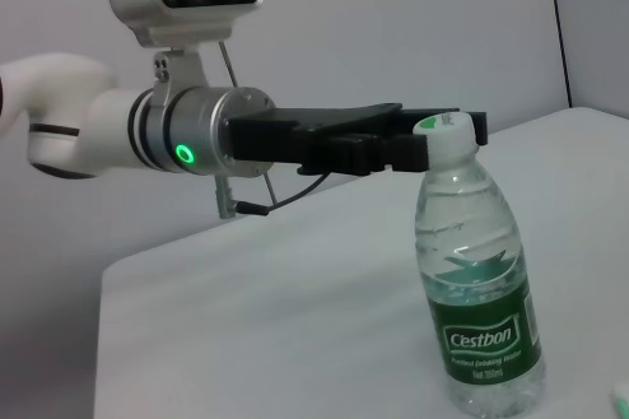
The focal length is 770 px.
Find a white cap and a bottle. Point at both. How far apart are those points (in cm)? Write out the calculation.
White cap: pixel (448, 131), depth ≈ 38.6 cm
Bottle: pixel (467, 237), depth ≈ 40.2 cm
Difference in the image plane ≈ 5.4 cm
Depth difference = 40.2 - 38.6 = 1.6 cm
Distance = sqrt(difference in the image plane^2 + depth difference^2) = sqrt(5.4^2 + 1.6^2) = 5.6 cm
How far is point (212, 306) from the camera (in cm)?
68.0
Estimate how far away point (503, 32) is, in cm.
90.8
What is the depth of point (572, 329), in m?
0.521
